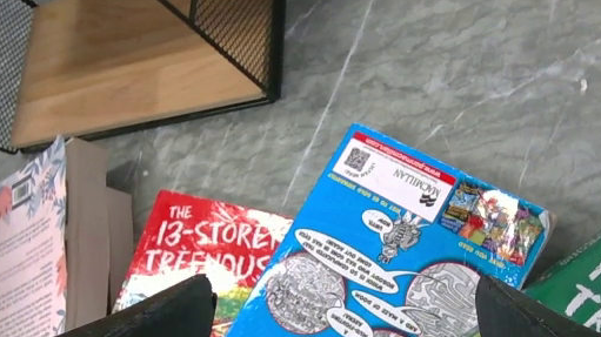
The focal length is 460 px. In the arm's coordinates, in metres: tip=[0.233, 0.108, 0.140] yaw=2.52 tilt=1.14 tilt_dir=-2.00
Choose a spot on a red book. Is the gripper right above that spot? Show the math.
Red book: pixel (194, 234)
Spot straight below the gripper: (432, 307)
Gap right in the picture ~ -0.165 m
Gap up in the picture ~ 0.054 m
Picture right, in the arm's axes = (cos(yaw), sin(yaw)) = (cos(2.52), sin(2.52)) = (-0.813, 0.582)
Picture up, in the arm's axes = (-sin(yaw), cos(yaw)) = (-0.582, -0.813)
Move = gap right * picture right + gap up * picture up = -0.165 * (-0.813, 0.582) + 0.054 * (-0.582, -0.813) = (0.103, -0.140) m
Target = tip + move = (0.233, 0.108) + (0.103, -0.140) = (0.336, -0.032) m
Distance to move = sqrt(0.103**2 + (-0.140)**2) = 0.174 m
Lined up (within 0.02 m)? 0.174 >= 0.02, so no
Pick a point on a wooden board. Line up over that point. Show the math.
Wooden board: pixel (113, 62)
Spot straight below the gripper: (432, 307)
Gap right in the picture ~ -0.278 m
Gap up in the picture ~ 0.219 m
Picture right, in the arm's axes = (cos(yaw), sin(yaw)) = (cos(2.52), sin(2.52)) = (-0.813, 0.582)
Picture up, in the arm's axes = (-sin(yaw), cos(yaw)) = (-0.582, -0.813)
Move = gap right * picture right + gap up * picture up = -0.278 * (-0.813, 0.582) + 0.219 * (-0.582, -0.813) = (0.099, -0.340) m
Target = tip + move = (0.233, 0.108) + (0.099, -0.340) = (0.332, -0.232) m
Distance to move = sqrt(0.099**2 + (-0.340)**2) = 0.354 m
Already lined up (within 0.02 m)? 0.354 >= 0.02, so no
